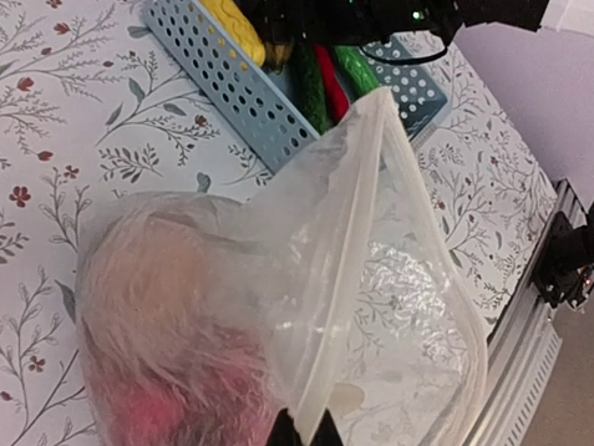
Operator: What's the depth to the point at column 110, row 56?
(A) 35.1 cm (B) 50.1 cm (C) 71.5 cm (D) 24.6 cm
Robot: A
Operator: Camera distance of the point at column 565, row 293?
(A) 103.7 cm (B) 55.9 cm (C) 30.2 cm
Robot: B
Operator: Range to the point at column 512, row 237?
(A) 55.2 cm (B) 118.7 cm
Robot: A
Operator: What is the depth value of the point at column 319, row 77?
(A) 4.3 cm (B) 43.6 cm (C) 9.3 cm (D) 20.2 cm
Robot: B
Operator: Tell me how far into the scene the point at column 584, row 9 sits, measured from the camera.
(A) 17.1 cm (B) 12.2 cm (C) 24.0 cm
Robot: C
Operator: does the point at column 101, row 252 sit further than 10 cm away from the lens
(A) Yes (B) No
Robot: A
